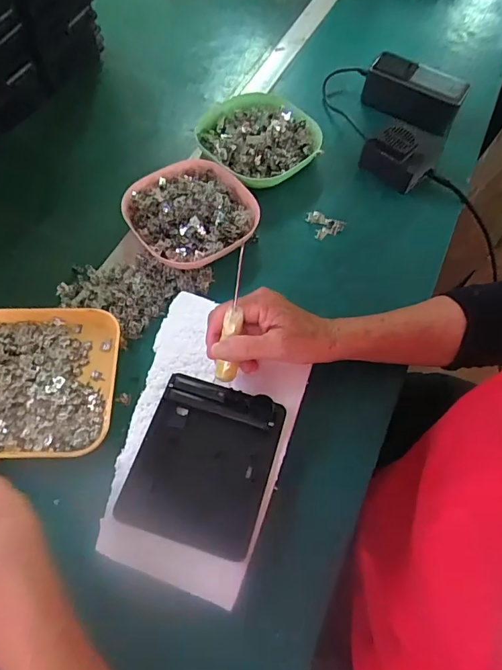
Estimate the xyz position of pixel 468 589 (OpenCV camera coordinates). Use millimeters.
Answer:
(138, 161, 288)

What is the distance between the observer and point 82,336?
1.472 feet

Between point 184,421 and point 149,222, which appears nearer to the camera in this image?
point 184,421

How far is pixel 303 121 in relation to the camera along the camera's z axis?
0.584 m

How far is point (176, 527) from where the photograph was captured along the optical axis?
360 millimetres

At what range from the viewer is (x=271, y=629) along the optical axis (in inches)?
13.83

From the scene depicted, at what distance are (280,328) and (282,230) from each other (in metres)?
0.191

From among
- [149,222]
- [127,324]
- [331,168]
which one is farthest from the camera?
[331,168]

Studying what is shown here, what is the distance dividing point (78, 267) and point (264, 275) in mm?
204

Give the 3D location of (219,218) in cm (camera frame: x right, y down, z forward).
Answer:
(-3.5, -12.7, 49.6)

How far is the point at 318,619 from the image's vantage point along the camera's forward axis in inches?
14.10

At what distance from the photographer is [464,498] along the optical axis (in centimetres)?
32.5

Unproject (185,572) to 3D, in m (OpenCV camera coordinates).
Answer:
(-0.050, 0.183, 0.347)

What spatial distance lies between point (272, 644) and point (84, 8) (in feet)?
2.436

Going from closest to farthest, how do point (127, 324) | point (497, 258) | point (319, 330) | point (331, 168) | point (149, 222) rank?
1. point (319, 330)
2. point (127, 324)
3. point (149, 222)
4. point (331, 168)
5. point (497, 258)

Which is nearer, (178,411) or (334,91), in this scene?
(178,411)

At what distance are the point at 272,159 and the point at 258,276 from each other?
0.168 m

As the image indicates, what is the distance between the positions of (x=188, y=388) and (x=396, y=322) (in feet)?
0.651

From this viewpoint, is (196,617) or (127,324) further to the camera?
(127,324)

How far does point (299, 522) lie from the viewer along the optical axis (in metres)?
0.406

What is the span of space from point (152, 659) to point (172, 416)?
178 millimetres

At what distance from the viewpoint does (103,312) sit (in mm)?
450

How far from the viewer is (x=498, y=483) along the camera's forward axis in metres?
0.302
